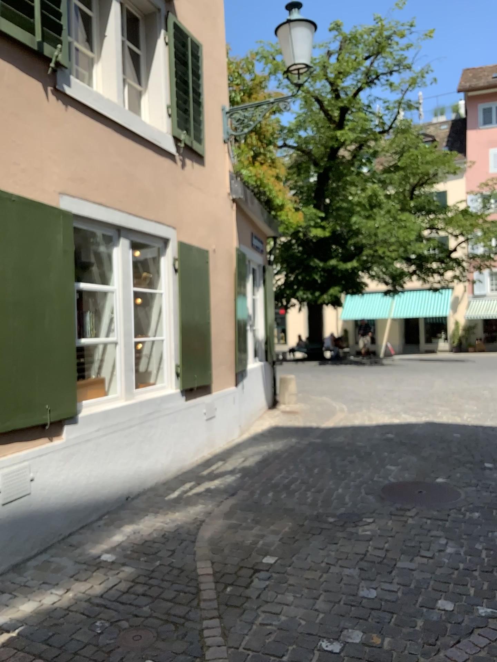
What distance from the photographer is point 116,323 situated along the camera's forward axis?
483 cm

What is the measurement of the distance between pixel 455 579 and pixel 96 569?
2108mm

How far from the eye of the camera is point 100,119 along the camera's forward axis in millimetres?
4477

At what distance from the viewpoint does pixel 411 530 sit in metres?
3.88

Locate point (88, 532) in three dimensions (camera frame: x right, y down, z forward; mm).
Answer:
(-1127, 1422, 3891)

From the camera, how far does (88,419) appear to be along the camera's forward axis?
13.6ft

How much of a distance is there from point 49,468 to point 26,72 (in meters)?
2.62

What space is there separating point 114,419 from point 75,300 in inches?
38.2

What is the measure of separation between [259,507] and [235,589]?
1275 mm

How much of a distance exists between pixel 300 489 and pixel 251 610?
6.37 ft

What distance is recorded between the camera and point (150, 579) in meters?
3.25

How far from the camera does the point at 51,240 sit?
12.4ft

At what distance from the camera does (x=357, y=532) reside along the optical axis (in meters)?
3.85

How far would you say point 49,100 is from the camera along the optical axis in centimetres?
386

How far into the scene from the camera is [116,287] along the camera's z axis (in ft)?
15.9

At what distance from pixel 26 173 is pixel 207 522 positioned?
273 centimetres

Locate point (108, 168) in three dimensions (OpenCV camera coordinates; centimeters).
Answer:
(-115, -131, 455)

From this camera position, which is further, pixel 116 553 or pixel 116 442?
pixel 116 442

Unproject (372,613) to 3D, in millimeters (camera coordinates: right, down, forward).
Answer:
(627, 1446, 2840)
